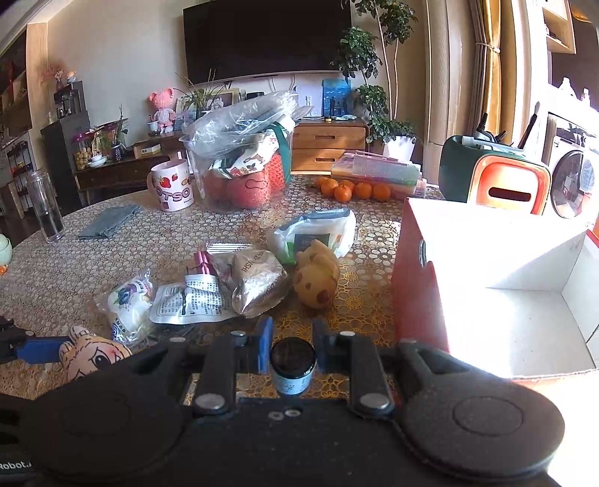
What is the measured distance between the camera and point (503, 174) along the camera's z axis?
33.7 centimetres

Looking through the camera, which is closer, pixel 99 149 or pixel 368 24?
pixel 368 24

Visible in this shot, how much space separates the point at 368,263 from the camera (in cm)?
35.9

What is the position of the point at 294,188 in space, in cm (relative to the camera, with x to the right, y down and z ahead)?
(0.3, -14.6, 59.9)

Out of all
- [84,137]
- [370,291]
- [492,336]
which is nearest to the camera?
[492,336]

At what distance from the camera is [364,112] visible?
1.59 meters

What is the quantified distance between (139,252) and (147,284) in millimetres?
165

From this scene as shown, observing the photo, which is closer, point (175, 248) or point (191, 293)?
point (191, 293)

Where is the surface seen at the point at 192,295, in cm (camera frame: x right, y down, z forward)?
(-9.9, 3.9, 26.2)

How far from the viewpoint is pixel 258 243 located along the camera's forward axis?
416mm

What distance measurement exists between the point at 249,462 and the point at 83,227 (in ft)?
2.31

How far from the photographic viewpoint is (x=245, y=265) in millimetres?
284

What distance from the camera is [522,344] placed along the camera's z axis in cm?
21.2

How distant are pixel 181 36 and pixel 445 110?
1938 mm

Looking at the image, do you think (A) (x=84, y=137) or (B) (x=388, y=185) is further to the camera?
(A) (x=84, y=137)

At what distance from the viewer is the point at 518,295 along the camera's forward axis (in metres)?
0.27

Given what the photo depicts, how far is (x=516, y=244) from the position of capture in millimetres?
250

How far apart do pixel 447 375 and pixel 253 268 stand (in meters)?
0.24

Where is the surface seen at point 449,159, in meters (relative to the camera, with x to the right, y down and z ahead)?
(0.277, -0.170, 0.419)

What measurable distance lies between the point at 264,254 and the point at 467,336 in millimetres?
236

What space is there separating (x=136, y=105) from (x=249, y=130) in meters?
2.16

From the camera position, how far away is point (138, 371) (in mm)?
64

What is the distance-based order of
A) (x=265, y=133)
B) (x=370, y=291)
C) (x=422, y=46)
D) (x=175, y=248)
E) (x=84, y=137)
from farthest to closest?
(x=84, y=137) → (x=422, y=46) → (x=265, y=133) → (x=175, y=248) → (x=370, y=291)
